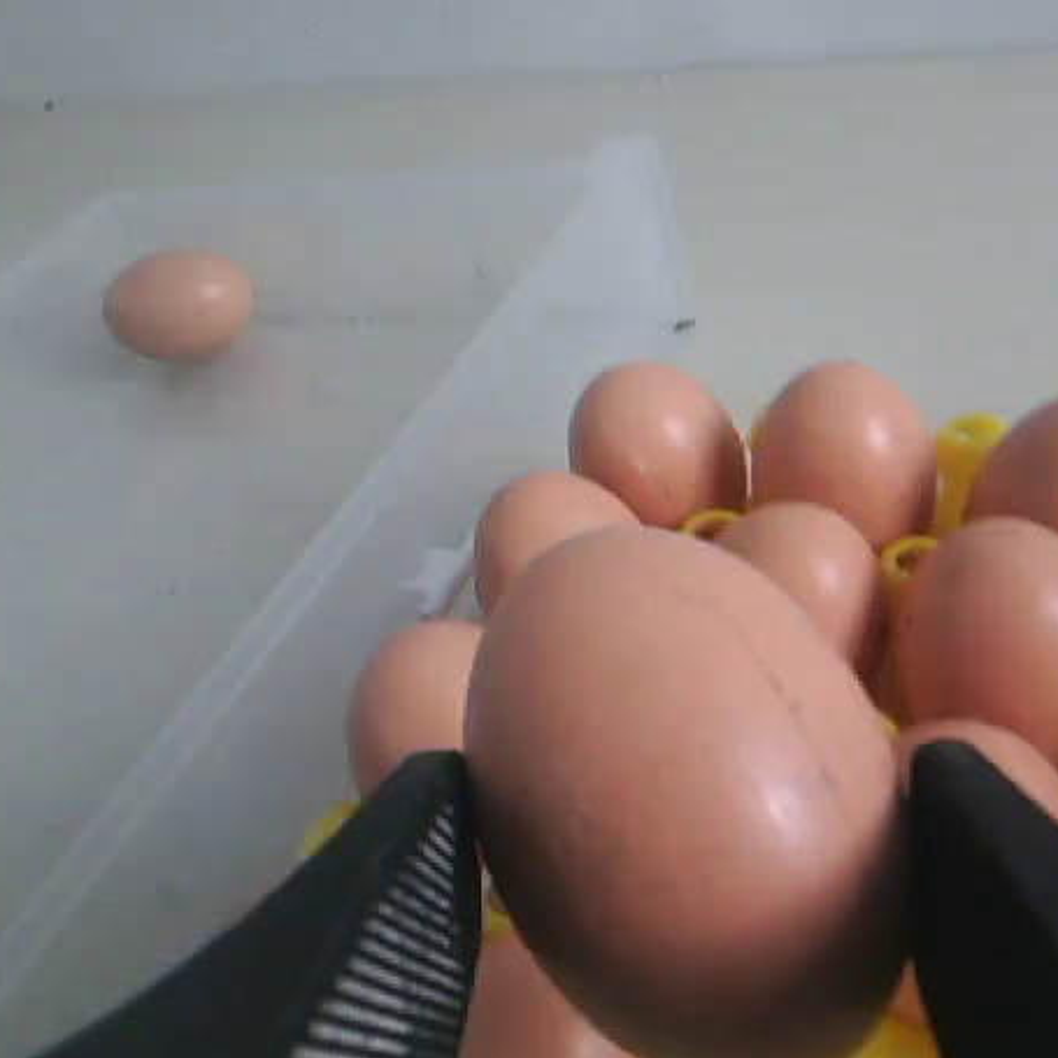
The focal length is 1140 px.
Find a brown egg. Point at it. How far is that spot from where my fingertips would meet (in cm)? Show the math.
Where the fingertips would meet: at (687, 835), depth ≈ 12.0 cm
Brown egg: at (680, 754), depth ≈ 9.8 cm
Ahead = object depth − fingertip depth = 9.8 − 12.0 = -2.2 cm
Right of the fingertips ≈ -0.1 cm
Down from the fingertips ≈ -1.3 cm
Distance = √(ahead² + right² + down²) = √((-2.2)² + (-0.1)² + (-1.3)²) = 2.6 cm
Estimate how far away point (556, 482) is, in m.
0.253
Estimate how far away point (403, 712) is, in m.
0.213
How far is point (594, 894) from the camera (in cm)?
9.8
